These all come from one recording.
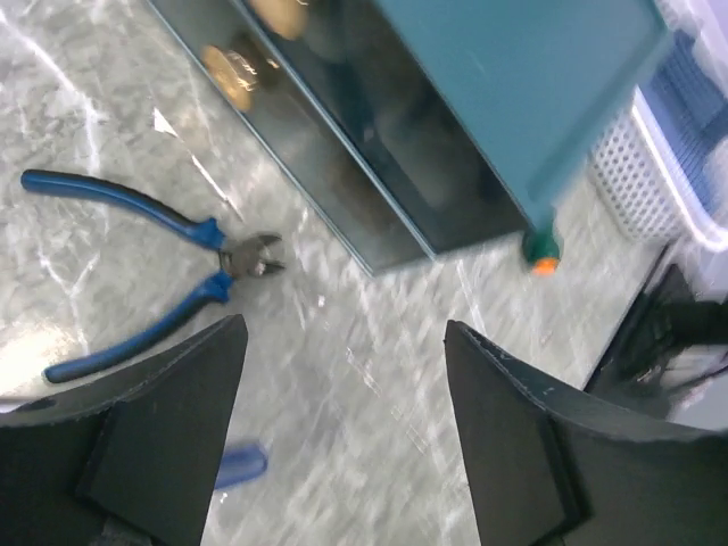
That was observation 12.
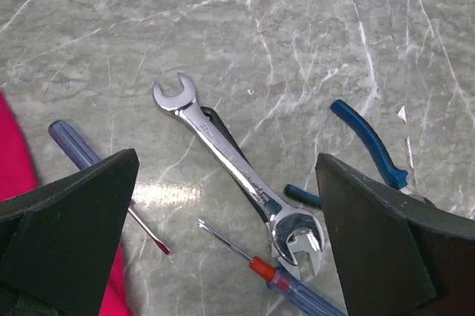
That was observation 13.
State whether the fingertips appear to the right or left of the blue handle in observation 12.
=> right
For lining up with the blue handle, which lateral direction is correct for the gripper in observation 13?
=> right
